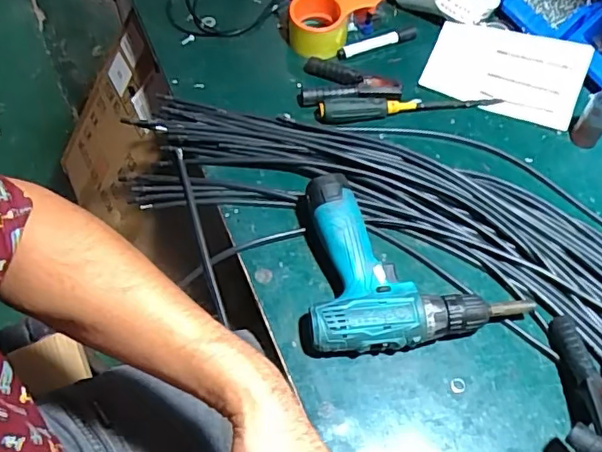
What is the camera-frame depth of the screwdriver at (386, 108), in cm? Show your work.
Edges: (319, 102), (502, 102)
Real size parallel to the image plane ~ 24.8 cm
Size in pixels = 502 - 319 = 183 px
Focal length ~ 560 px
Distance = focal length * real size / size in pixels = 560 * 24.8 / 183 = 75.9 cm
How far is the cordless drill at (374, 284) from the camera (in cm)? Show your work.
Edges: (311, 307), (535, 307)
Real size parallel to the image plane ~ 24.5 cm
Size in pixels = 535 - 311 = 224 px
Distance = focal length * real size / size in pixels = 560 * 24.5 / 224 = 61.2 cm
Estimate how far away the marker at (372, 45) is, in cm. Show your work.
Edges: (337, 54), (416, 31)
Real size parallel to the image plane ~ 12.3 cm
Size in pixels = sqrt((416 - 337)**2 + (54 - 31)**2) = 82 px
Distance = focal length * real size / size in pixels = 560 * 12.3 / 82 = 84.0 cm
